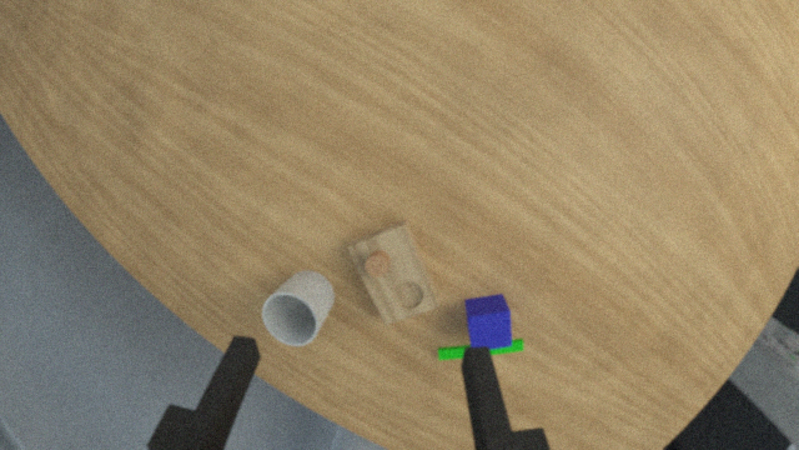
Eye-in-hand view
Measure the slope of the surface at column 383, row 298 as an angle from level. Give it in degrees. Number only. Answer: 0
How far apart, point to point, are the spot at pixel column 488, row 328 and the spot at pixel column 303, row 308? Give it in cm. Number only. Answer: 13.8
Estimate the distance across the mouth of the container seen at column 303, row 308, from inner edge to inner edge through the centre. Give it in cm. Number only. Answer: 3.8
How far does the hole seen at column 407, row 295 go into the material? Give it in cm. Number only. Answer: 0.4
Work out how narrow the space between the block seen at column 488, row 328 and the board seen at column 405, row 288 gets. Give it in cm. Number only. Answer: 1.9
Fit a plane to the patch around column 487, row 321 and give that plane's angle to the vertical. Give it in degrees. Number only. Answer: 89
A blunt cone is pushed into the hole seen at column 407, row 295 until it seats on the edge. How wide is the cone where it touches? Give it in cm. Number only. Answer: 2.1
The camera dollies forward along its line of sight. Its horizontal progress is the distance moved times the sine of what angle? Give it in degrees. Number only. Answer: 14
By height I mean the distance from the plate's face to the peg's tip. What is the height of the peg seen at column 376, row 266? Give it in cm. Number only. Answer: 1.1
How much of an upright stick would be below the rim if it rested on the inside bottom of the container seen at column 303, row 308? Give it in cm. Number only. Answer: 3.6
